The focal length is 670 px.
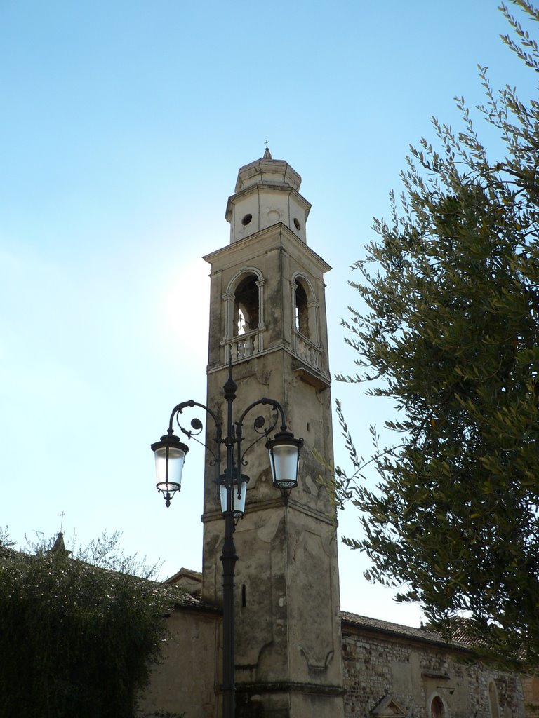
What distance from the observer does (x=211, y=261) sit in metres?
19.4

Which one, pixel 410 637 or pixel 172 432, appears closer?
pixel 172 432

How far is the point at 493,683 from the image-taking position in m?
23.1

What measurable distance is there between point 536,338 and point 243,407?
11.2 meters

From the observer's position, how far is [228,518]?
7.23 m

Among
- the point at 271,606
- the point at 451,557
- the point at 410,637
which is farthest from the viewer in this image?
the point at 410,637

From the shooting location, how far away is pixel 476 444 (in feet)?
21.0

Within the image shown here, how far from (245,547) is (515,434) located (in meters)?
10.6

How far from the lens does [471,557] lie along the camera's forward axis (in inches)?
234

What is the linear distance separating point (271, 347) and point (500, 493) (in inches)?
438

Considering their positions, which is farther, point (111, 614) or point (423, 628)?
point (111, 614)

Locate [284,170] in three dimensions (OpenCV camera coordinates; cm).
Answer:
(46, -573, 2023)

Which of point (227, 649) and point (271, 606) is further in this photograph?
point (271, 606)

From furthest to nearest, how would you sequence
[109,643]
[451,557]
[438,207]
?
1. [109,643]
2. [438,207]
3. [451,557]

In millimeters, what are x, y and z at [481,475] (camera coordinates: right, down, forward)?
(1933, 1068, 6105)

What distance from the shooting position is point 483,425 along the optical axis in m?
6.17

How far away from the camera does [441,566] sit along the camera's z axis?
6016 millimetres

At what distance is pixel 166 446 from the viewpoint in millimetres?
7305

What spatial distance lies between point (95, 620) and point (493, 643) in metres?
6.93

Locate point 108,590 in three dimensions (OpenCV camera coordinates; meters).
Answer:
(-2.72, 3.90, 11.27)

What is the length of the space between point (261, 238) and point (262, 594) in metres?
9.33

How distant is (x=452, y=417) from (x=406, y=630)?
56.8 ft

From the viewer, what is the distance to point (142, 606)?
37.6 ft
